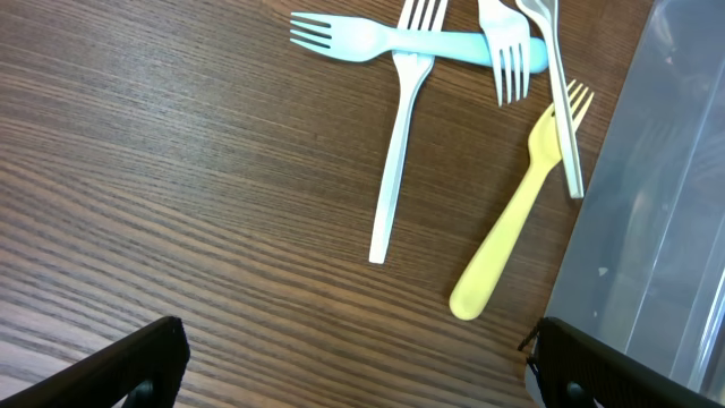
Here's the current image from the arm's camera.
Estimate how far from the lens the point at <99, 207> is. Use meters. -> 0.200 m
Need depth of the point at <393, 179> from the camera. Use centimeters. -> 21.8 cm
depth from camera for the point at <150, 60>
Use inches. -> 8.0 in
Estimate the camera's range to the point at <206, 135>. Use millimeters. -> 207 mm
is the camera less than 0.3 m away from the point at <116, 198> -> yes
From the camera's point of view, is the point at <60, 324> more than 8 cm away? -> yes
